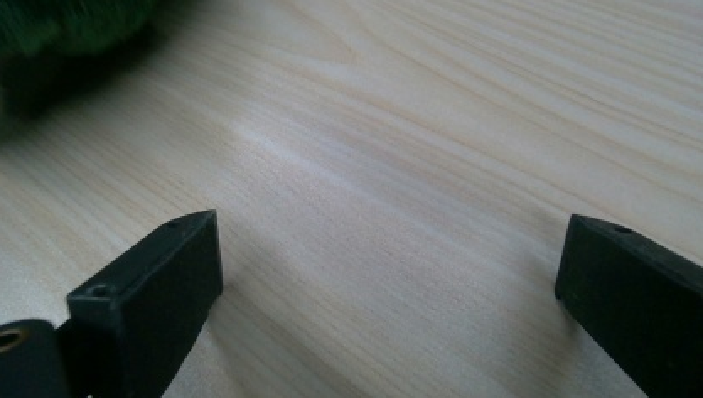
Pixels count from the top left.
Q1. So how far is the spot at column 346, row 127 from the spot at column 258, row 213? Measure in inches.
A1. I'd say 1.6 in.

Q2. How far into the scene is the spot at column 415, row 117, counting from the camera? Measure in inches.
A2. About 4.9 in from the camera.

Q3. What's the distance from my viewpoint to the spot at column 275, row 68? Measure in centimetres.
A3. Roughly 13.4 cm.

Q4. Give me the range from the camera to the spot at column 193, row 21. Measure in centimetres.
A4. The spot at column 193, row 21 sits about 14.7 cm away.

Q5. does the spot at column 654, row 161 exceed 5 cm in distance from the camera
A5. Yes

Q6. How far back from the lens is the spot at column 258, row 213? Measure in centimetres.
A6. 10.8 cm, roughly.

